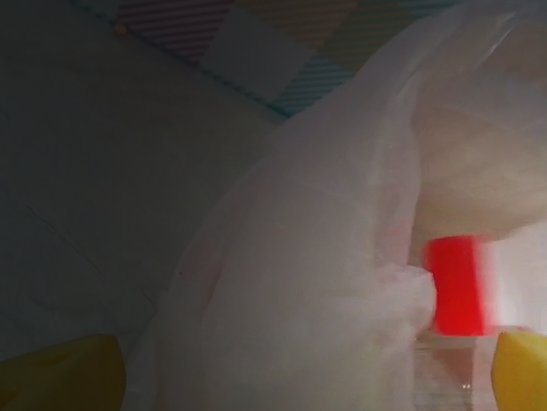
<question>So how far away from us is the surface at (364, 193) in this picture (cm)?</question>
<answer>about 8.9 cm</answer>
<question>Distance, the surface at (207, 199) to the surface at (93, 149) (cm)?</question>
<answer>about 10.1 cm</answer>
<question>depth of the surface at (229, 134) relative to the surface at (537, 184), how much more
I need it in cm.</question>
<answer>about 21.4 cm</answer>
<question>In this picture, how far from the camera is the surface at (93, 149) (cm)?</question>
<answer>about 38.6 cm</answer>
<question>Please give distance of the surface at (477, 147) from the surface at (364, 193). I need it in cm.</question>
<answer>about 16.9 cm</answer>
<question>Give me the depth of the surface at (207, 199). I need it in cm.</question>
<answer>about 41.8 cm</answer>
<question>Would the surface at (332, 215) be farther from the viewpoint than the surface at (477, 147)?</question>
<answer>no</answer>
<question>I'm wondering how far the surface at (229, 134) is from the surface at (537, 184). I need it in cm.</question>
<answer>about 28.6 cm</answer>
